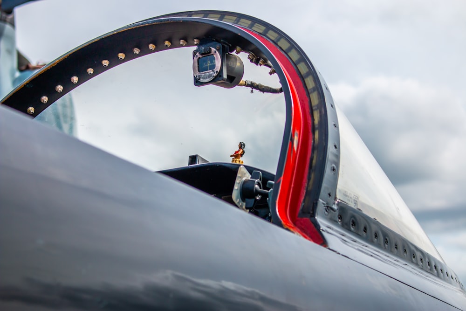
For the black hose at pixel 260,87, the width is 1.6 centimetres.
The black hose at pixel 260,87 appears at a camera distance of 169.9 centimetres.
